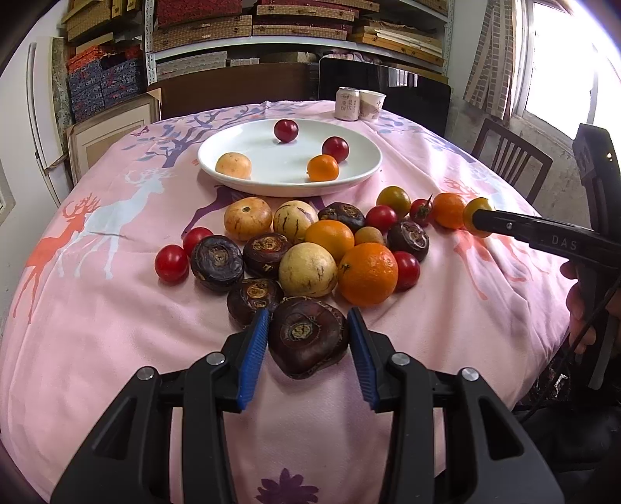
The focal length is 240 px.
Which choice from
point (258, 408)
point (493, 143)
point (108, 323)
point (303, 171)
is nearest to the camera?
point (258, 408)

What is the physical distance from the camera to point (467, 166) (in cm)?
39.4

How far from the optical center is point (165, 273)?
0.527 ft

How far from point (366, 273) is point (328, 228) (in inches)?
2.04

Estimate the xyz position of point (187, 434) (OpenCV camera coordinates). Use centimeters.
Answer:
(-3.0, 4.5, 4.2)

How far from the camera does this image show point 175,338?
138 mm

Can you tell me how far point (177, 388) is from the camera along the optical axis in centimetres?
6.4

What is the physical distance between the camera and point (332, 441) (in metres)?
0.093

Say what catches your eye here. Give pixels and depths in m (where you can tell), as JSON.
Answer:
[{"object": "yellow fruit", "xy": [468, 219], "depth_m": 0.182}, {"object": "dark brown-purple fruit", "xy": [306, 337], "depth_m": 0.107}, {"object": "white plate", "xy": [287, 190], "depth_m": 0.228}, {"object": "wooden chair", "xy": [508, 155]}]

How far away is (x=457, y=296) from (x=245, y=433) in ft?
0.596

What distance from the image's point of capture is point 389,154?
0.386 metres

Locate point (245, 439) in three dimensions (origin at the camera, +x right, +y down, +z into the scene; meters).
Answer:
(-0.032, 0.095, 0.094)

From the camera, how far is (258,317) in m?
0.109

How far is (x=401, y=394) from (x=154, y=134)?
0.693m

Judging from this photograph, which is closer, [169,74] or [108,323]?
[108,323]

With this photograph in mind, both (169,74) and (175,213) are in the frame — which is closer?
(175,213)

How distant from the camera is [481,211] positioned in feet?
0.539

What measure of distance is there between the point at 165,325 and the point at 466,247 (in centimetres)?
28.2
